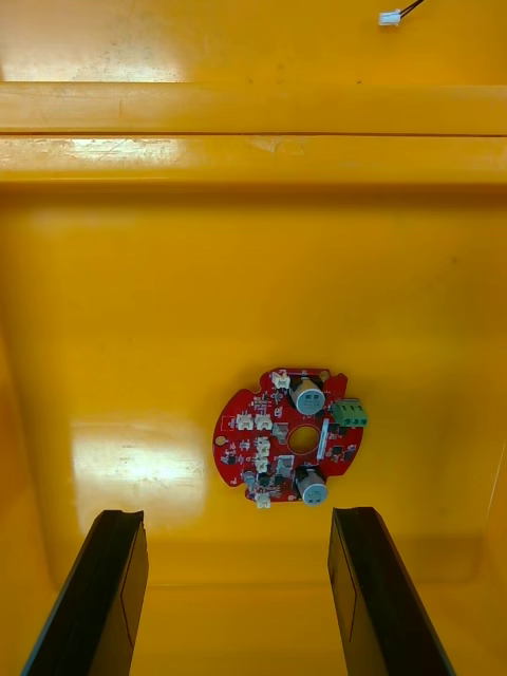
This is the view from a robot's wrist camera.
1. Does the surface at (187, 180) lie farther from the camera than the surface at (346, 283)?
No.
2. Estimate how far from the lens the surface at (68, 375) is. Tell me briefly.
Roughly 238 millimetres.
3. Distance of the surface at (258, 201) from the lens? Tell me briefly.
It's 208 millimetres away.
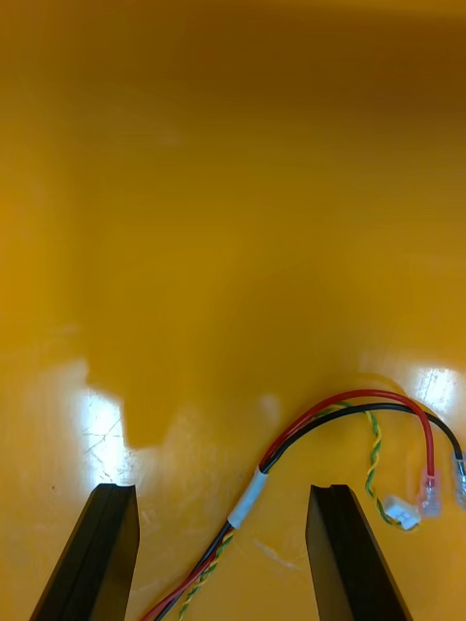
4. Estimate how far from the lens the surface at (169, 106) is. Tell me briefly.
Roughly 85 millimetres.
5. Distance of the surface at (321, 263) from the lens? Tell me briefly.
It's 100 millimetres away.
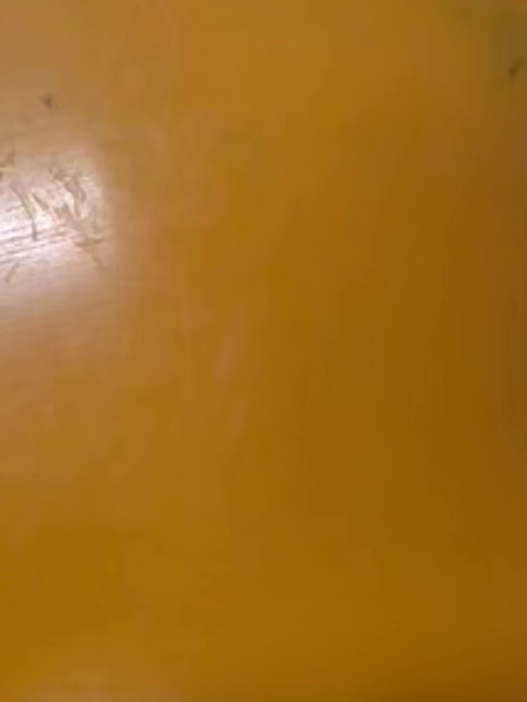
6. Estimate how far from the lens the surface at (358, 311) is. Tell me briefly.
Roughly 102 millimetres.
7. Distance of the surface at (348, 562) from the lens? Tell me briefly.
It's 105 millimetres away.
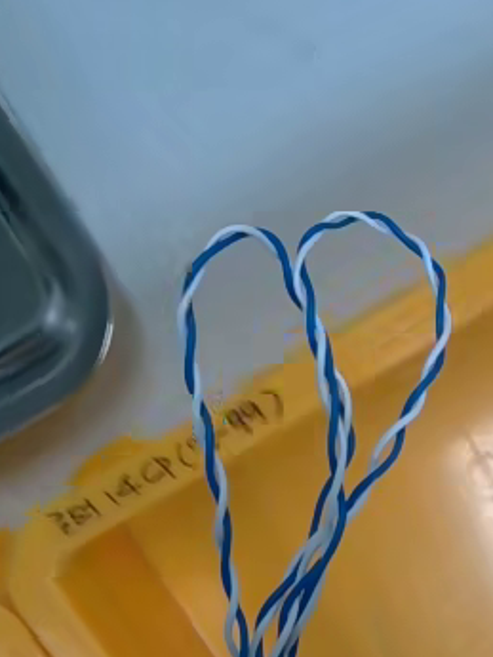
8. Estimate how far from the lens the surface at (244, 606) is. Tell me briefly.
Roughly 304 millimetres.
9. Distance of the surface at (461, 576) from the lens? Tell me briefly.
It's 303 millimetres away.
